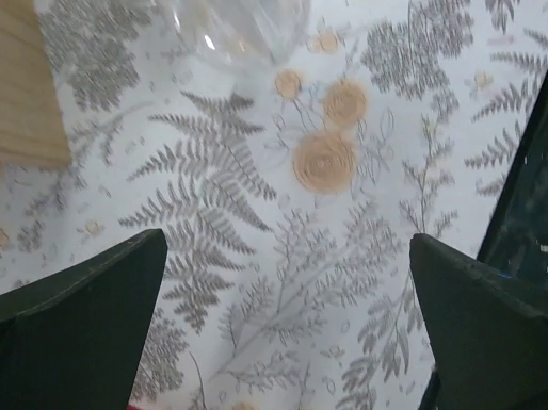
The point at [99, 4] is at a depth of 28.4 centimeters.
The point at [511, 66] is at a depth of 26.3 centimeters.
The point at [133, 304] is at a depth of 12.6 centimeters.
